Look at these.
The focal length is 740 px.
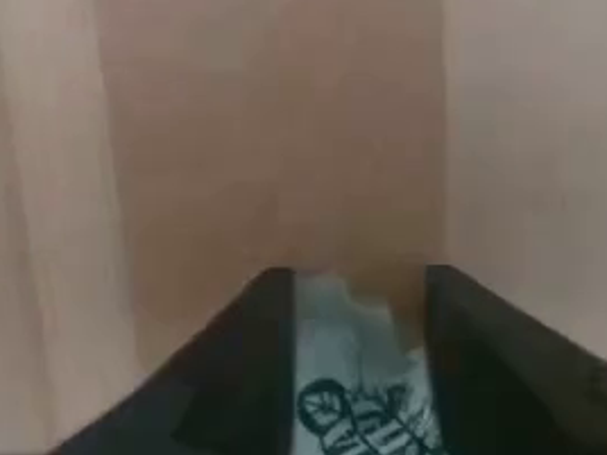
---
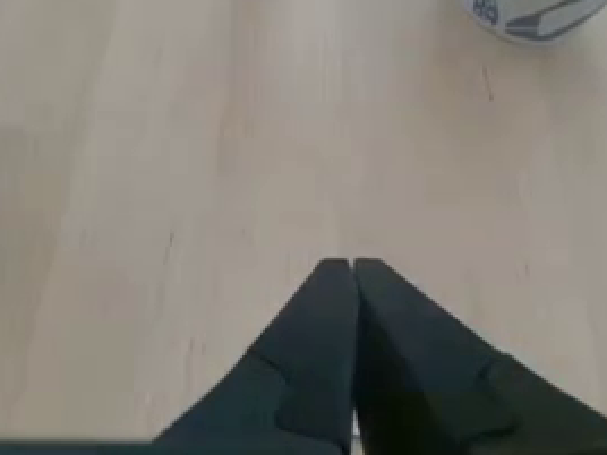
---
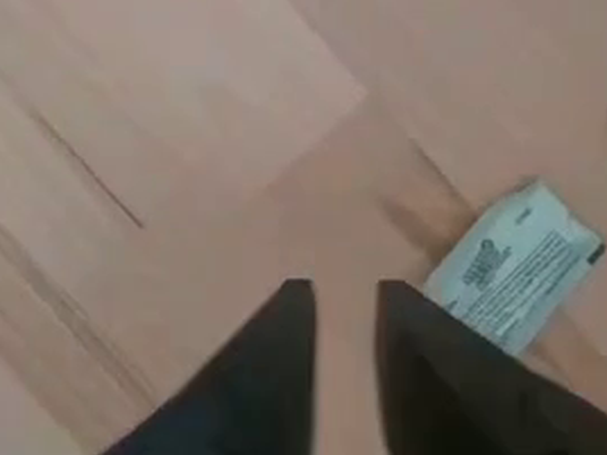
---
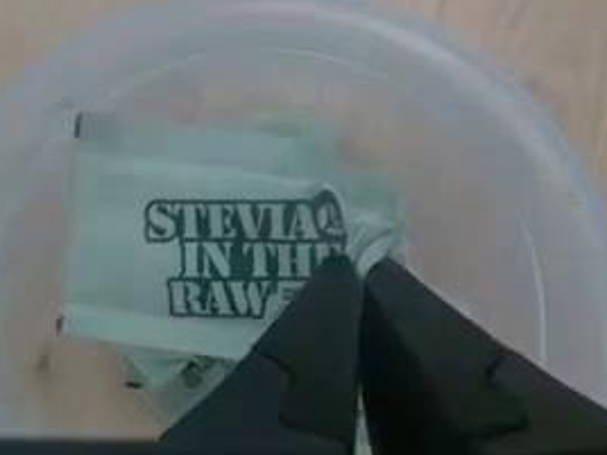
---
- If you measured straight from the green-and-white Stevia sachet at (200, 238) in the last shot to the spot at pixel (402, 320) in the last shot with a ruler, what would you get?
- about 0.038 m
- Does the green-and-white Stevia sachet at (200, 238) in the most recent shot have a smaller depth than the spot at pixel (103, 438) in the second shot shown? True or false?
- true
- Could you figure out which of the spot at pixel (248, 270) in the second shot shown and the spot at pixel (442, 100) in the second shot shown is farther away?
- the spot at pixel (442, 100) in the second shot shown
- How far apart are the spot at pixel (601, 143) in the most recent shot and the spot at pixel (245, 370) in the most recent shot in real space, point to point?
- about 0.119 m
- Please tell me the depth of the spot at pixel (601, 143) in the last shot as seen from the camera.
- about 0.162 m
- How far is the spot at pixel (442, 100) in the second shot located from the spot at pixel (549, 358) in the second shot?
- about 0.113 m
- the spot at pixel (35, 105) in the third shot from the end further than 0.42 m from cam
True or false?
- false
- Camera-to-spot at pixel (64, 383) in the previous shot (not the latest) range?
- about 0.200 m
